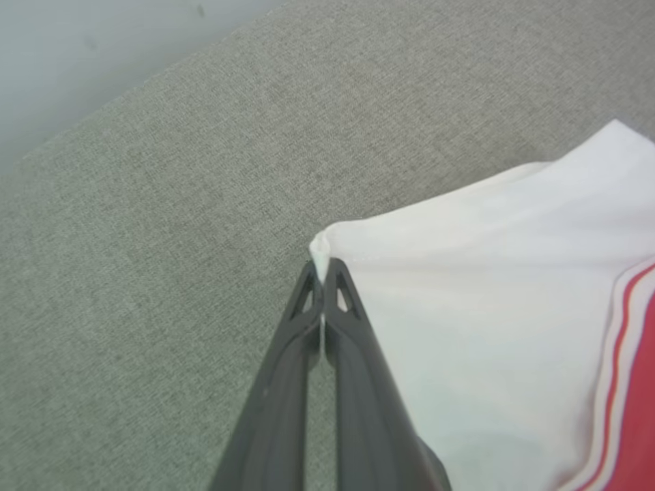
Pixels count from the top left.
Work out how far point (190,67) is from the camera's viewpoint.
Its depth is about 6.6 inches.
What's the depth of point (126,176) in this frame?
About 5.7 inches from the camera.
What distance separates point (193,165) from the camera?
It's roughly 5.8 inches from the lens.
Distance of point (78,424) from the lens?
It's about 4.4 inches away.
